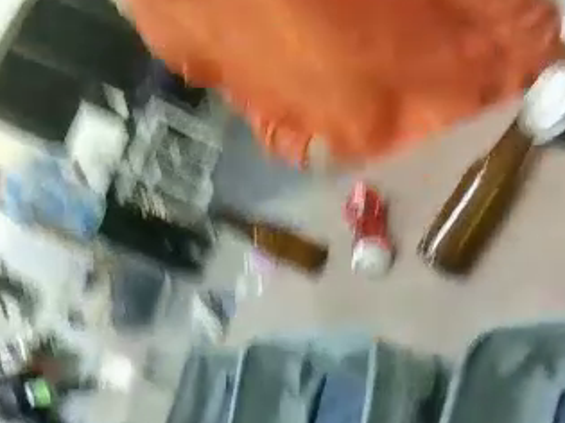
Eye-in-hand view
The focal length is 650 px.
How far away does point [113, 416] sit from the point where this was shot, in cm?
226.4cm.
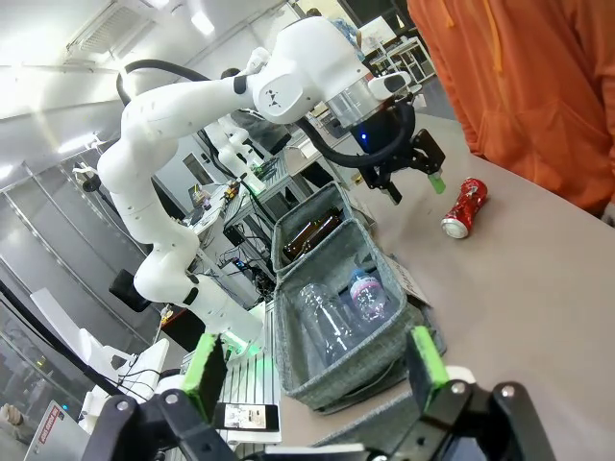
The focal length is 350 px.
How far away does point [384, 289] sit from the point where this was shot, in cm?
55.3cm.
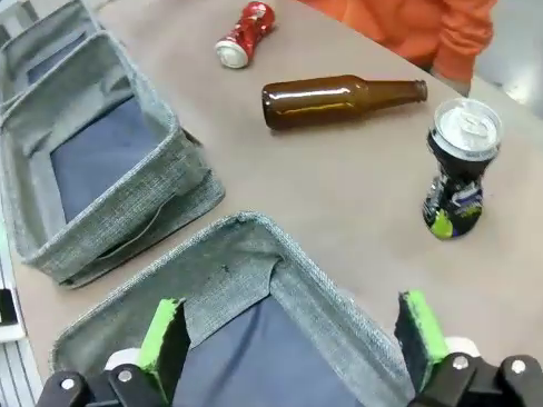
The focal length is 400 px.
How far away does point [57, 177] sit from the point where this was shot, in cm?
51.2cm.
